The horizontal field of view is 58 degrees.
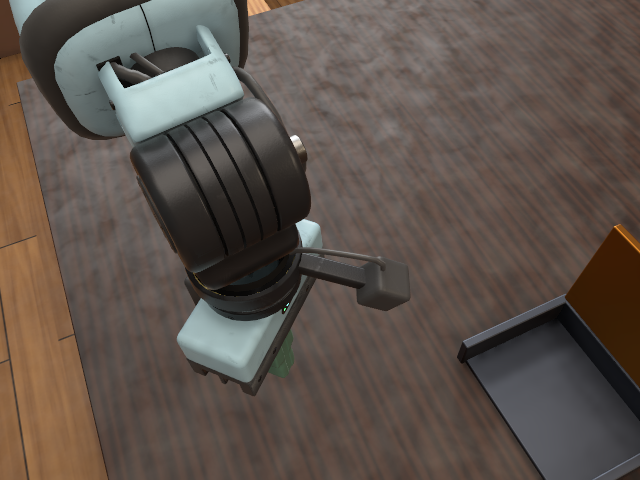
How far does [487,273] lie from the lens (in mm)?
675

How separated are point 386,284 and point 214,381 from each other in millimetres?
340

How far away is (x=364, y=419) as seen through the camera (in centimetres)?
57.8

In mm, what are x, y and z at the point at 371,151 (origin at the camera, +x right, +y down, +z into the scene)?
(71, -122, 798)

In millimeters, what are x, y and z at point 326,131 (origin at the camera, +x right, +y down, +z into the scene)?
(9, -154, 823)

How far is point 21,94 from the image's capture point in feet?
2.923

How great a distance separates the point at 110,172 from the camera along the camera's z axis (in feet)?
2.587

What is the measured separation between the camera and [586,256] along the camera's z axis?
2.249 feet

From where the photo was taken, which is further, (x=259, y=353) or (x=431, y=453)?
(x=431, y=453)

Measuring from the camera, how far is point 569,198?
73.8 cm

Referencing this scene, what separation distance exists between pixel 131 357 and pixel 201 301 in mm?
311

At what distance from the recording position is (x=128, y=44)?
27.4 cm

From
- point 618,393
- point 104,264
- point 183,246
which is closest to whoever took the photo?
point 183,246

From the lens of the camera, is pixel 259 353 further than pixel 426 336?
No

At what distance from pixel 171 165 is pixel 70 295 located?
0.482m

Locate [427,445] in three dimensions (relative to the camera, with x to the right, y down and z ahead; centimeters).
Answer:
(10.4, 19.9, 56.2)

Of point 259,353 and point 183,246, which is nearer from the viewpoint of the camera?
point 183,246

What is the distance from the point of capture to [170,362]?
0.621 metres

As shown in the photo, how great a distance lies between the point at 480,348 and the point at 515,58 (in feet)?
1.715

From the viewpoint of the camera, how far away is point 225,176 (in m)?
0.261

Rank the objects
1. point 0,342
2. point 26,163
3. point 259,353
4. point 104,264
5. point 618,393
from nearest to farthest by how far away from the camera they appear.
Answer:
point 259,353, point 618,393, point 104,264, point 0,342, point 26,163

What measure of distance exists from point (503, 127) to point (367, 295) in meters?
0.571

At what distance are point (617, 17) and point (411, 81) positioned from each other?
1.267ft
